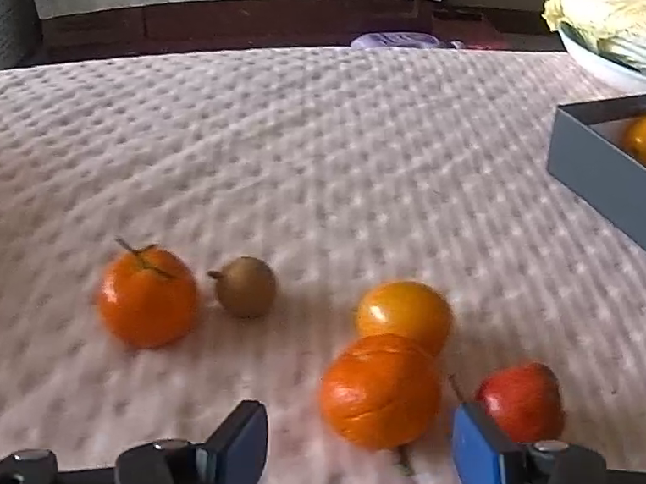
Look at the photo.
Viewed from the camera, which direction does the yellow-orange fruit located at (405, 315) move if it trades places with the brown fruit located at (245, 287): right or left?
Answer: Left.
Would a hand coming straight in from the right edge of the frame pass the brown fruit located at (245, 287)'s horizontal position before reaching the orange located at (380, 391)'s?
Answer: No.
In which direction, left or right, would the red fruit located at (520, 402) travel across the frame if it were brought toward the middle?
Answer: Left.
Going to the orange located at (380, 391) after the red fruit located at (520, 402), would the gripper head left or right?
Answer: Left.
